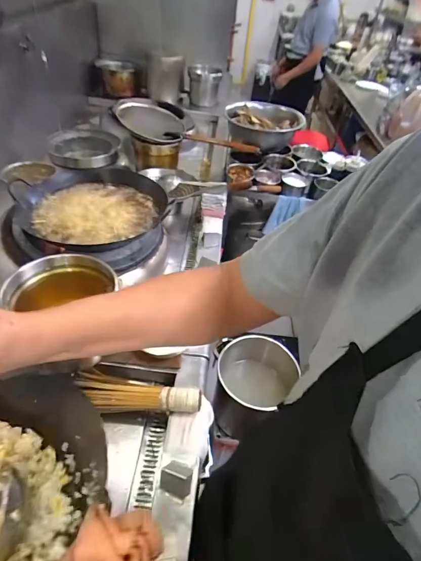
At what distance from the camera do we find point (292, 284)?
330 mm

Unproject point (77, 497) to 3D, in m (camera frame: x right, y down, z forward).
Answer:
(-0.190, 0.309, 0.483)

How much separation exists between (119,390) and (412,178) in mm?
691

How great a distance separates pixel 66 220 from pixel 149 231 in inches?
9.63

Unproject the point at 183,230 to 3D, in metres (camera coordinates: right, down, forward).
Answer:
(-0.101, -0.186, 1.268)

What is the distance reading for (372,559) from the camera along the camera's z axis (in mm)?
333

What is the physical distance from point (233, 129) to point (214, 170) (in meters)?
0.19

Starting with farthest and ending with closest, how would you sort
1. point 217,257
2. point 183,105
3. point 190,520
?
point 183,105, point 217,257, point 190,520

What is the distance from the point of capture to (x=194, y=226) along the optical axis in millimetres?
1311

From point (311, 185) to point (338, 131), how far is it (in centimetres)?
119.8

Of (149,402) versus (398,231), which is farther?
(149,402)

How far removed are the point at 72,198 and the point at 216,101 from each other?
4.802ft

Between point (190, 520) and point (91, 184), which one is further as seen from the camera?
point (91, 184)

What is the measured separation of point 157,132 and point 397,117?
1235mm

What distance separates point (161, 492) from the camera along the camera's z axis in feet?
2.09

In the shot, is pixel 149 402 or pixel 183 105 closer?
pixel 149 402

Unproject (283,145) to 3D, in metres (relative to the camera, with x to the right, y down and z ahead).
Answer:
(0.320, -0.595, 1.497)

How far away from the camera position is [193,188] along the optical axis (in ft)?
4.37

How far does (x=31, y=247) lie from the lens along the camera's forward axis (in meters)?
0.95

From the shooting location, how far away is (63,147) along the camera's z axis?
1381 millimetres

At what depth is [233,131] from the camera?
1.48m

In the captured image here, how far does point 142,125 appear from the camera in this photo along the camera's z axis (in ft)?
4.77

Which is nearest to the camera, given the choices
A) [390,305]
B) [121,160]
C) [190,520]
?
[390,305]
